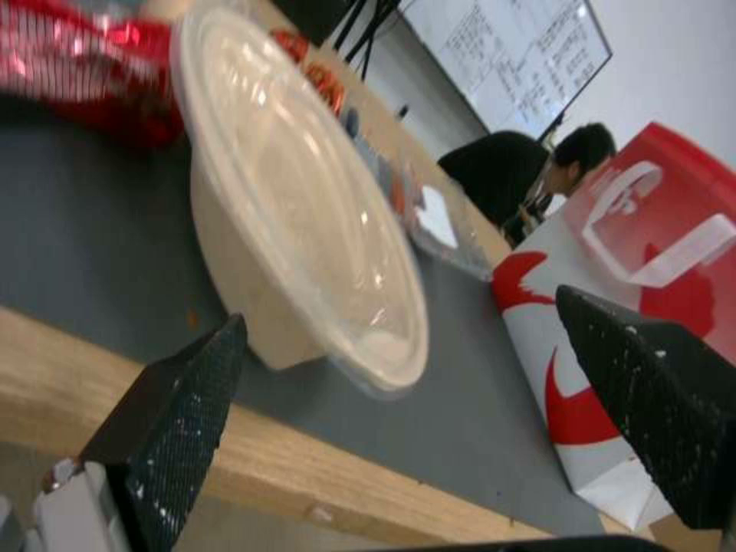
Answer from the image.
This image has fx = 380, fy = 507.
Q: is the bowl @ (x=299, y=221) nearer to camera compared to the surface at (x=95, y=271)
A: No
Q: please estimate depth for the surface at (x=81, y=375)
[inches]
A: 5.6 in
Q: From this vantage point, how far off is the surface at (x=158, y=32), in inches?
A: 7.3 in
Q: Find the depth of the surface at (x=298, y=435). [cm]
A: 20.1 cm
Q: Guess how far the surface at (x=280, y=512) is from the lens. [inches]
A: 7.3 in
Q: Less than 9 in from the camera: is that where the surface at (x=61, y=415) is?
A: Yes
